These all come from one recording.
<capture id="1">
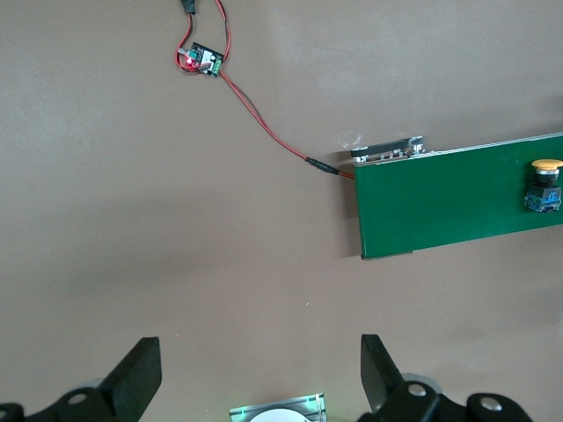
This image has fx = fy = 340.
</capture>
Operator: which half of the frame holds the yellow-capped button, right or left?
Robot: right
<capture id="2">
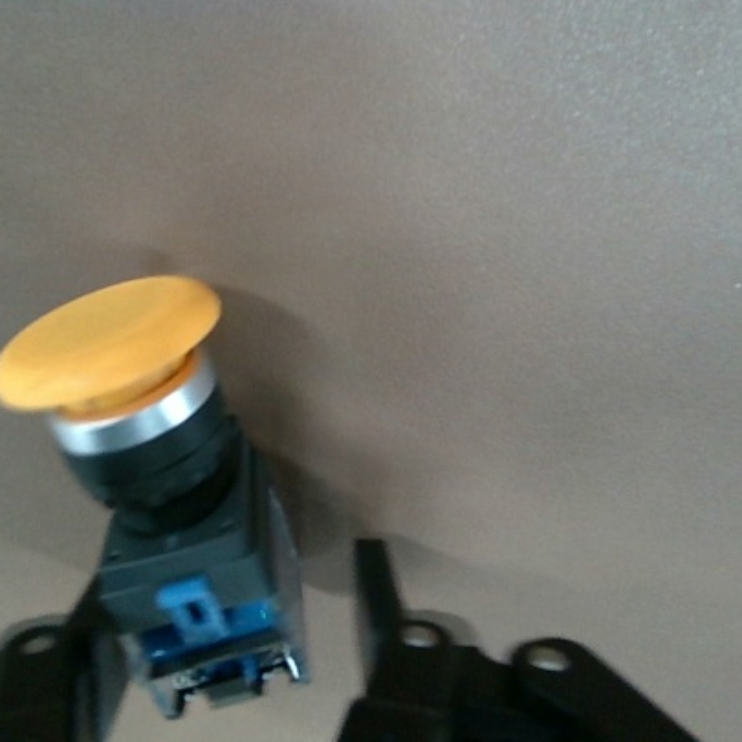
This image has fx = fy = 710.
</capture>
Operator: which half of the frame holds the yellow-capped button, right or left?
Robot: left
